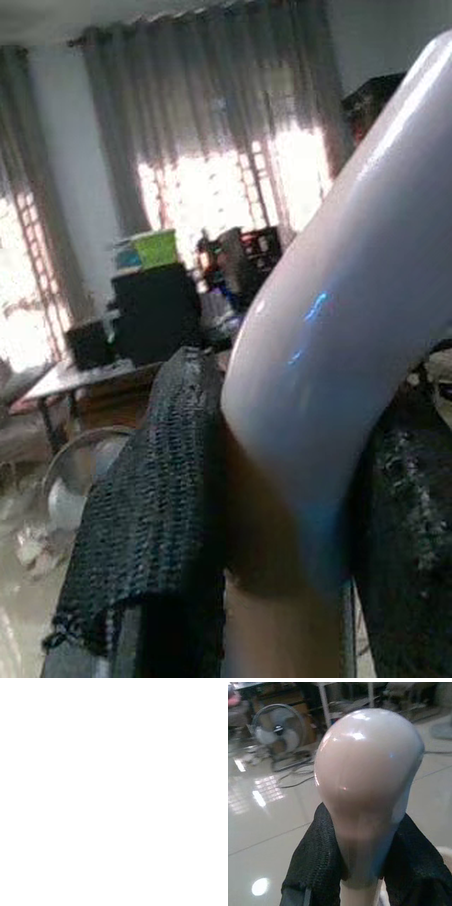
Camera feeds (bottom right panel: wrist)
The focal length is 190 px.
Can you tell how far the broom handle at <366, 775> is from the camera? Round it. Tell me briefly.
Somewhere near 7 cm.
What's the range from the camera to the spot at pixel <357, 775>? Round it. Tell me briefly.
Looks like 7 cm.
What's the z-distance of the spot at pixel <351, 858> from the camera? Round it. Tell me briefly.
Depth: 6 cm.
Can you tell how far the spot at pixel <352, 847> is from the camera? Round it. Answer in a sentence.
It's 6 cm away.
